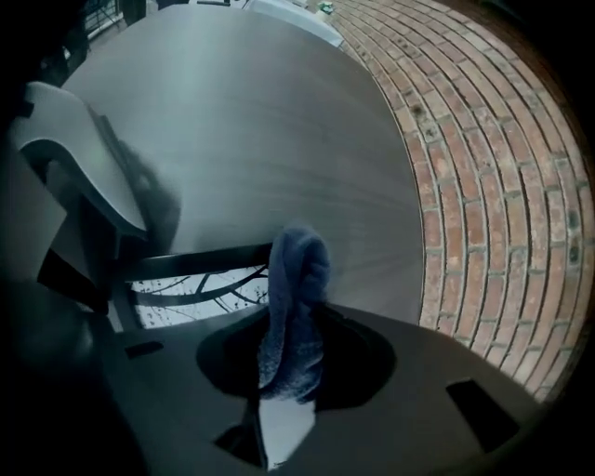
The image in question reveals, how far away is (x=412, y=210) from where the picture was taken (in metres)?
0.289

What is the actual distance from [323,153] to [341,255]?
4.99 inches

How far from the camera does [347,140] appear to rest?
0.606 ft

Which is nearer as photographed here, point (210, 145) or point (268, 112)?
point (210, 145)

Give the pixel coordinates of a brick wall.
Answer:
[493,187]

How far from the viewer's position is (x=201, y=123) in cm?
9.5

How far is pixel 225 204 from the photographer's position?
0.105 m

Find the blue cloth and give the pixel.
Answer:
[296, 278]

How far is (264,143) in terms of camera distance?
124mm

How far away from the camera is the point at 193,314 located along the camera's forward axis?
80 mm

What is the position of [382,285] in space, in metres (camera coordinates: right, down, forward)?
(0.141, 0.083, 0.203)

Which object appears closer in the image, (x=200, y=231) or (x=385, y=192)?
(x=200, y=231)

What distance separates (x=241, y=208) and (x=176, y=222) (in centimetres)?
5.3

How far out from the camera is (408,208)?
0.276m

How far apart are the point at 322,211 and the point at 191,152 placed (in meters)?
0.137

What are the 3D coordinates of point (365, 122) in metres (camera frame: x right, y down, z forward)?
(0.142, -0.233, 0.224)

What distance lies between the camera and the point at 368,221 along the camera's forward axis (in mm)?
191

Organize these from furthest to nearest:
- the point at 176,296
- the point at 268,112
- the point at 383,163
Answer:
1. the point at 383,163
2. the point at 268,112
3. the point at 176,296

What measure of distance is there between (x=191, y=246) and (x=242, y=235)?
0.040m
